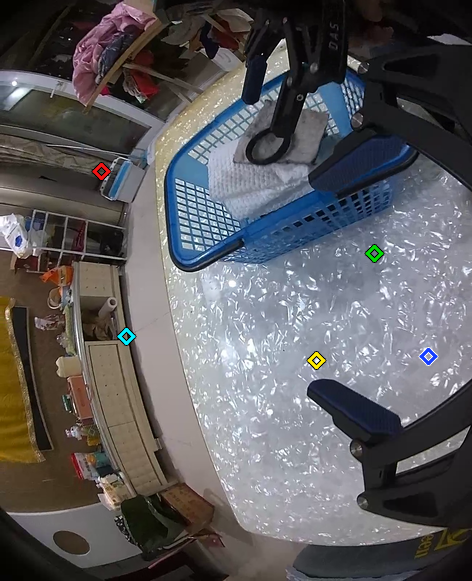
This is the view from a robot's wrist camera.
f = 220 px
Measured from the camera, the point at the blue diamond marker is 7 inches away.
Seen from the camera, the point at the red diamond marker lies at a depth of 54 inches.
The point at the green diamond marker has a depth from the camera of 9 inches.
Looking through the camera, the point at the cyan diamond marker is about 53 inches away.
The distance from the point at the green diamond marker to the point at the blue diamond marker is 5 inches.
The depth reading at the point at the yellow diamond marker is 10 inches.
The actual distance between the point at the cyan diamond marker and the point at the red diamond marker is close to 53 inches.
